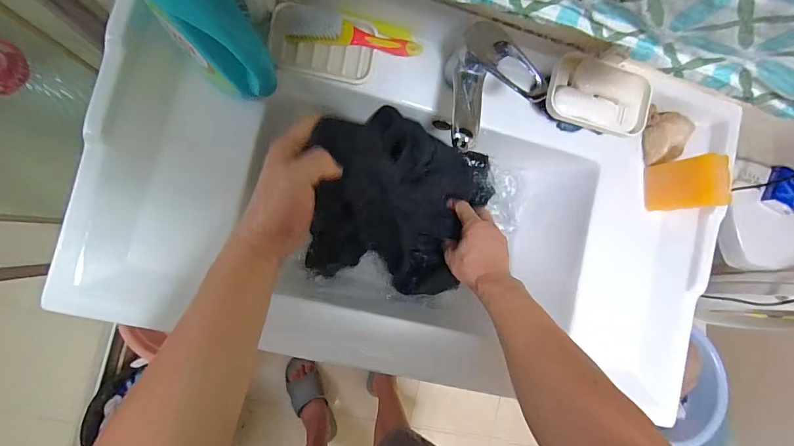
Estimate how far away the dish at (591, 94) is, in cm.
49.6
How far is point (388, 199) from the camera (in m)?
0.499
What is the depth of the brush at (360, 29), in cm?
48.7
